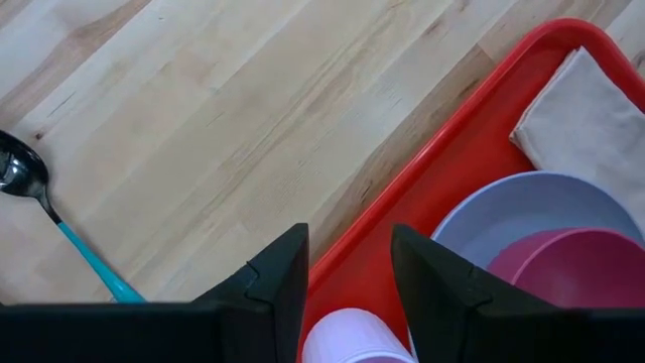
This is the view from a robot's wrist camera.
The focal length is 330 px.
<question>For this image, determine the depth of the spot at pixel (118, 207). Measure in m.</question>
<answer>0.269 meters</answer>
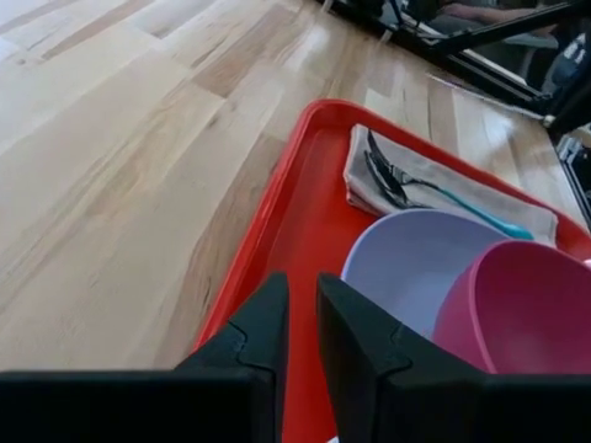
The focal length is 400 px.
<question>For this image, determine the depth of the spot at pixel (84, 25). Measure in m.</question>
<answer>0.361 meters</answer>
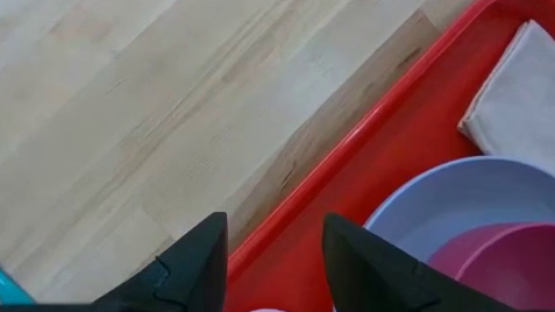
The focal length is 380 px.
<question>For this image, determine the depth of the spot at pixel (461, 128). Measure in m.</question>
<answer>0.332 meters</answer>
